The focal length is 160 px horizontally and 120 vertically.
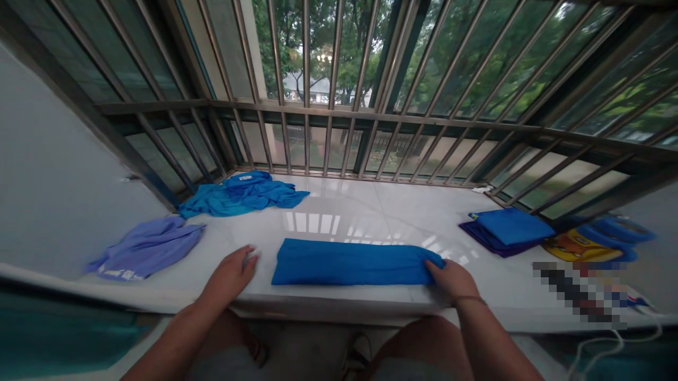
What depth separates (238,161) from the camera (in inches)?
38.43

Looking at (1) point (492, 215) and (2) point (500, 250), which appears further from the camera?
(1) point (492, 215)

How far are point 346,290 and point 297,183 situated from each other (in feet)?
2.39

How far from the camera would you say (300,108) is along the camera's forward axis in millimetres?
675

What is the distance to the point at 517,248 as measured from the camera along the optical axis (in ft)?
1.84

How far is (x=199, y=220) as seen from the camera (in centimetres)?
58.4

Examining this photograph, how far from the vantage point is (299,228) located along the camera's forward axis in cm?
143.4

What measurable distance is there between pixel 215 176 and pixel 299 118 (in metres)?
0.56

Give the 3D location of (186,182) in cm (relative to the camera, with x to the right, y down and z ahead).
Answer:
(-58.8, -1.5, 65.5)

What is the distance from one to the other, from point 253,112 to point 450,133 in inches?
36.67

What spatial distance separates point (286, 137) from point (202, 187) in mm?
464

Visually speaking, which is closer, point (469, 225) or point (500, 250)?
point (500, 250)

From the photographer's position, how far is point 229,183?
67.0 centimetres

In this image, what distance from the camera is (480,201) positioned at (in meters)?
0.93

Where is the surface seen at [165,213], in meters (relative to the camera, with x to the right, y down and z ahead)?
(-0.626, 0.137, 0.608)

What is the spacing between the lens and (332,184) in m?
1.01

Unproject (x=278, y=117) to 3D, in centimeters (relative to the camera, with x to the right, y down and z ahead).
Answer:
(-24.1, -39.0, 71.0)

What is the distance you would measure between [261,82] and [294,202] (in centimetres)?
202.6

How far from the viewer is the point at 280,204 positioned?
2.240 ft

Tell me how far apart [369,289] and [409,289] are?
0.10 metres
